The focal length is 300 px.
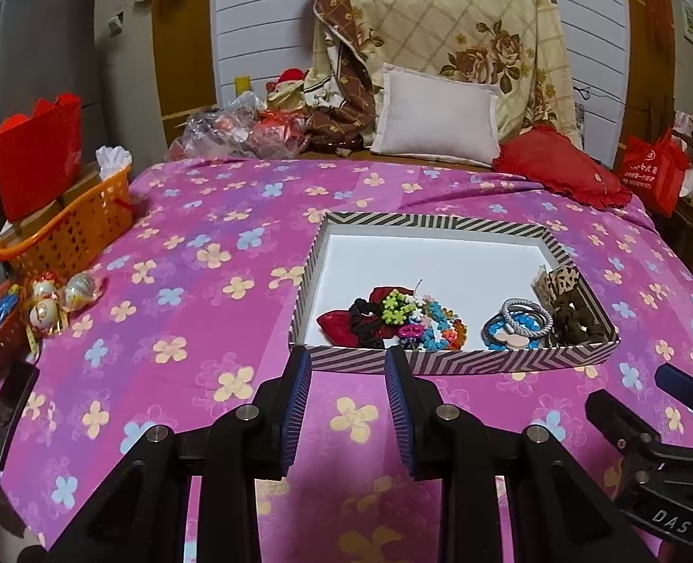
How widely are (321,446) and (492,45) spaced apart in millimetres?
1164

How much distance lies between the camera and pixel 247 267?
0.373 meters

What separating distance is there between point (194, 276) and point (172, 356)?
5.14 inches

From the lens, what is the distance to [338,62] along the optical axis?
0.783m

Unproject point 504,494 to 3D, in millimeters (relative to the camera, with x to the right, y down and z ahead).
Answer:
(114, 154, 157)

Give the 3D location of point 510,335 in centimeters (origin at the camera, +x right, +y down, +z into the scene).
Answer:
(15.8, 5.3, 26.0)

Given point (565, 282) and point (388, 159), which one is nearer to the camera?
point (565, 282)

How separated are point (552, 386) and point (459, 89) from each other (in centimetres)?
98.3

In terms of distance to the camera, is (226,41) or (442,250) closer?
(442,250)

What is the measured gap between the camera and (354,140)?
2.831ft

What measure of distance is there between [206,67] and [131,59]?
0.526 metres

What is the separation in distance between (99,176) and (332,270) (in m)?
0.468

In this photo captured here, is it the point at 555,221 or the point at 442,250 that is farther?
the point at 555,221

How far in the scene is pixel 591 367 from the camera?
0.758 ft

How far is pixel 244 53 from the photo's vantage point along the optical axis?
0.918 meters

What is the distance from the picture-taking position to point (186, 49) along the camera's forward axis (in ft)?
2.901

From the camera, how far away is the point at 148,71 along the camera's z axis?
95.3 centimetres

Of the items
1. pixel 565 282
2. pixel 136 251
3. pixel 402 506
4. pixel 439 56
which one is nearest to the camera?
pixel 402 506

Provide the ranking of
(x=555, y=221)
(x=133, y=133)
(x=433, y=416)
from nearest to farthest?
(x=433, y=416)
(x=555, y=221)
(x=133, y=133)

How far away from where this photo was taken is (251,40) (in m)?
0.881

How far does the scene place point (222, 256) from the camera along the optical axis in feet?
1.265

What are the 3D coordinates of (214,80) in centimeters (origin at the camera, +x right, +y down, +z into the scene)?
(-55.6, -84.3, 98.2)

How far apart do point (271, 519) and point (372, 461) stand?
0.085m
